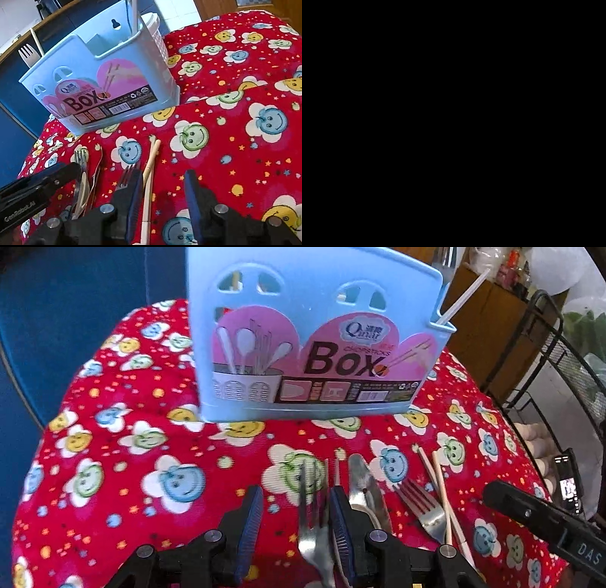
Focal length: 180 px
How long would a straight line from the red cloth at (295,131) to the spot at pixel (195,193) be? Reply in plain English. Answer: As the crow flies, the red cloth at (295,131) to the spot at pixel (195,193) is 10.4 centimetres.
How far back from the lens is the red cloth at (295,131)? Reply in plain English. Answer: The camera depth at the red cloth at (295,131) is 11.6 centimetres.
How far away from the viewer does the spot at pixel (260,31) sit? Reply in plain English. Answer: The spot at pixel (260,31) is at a depth of 23.8 centimetres.
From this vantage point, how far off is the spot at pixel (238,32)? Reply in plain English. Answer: The camera is separated from the spot at pixel (238,32) by 26.5 centimetres.
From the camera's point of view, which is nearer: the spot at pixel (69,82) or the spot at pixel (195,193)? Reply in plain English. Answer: Comparing the spot at pixel (69,82) and the spot at pixel (195,193), the smaller distance from the camera belongs to the spot at pixel (195,193).
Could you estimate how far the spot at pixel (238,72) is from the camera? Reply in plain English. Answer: By my estimate, the spot at pixel (238,72) is 21.2 centimetres from the camera.
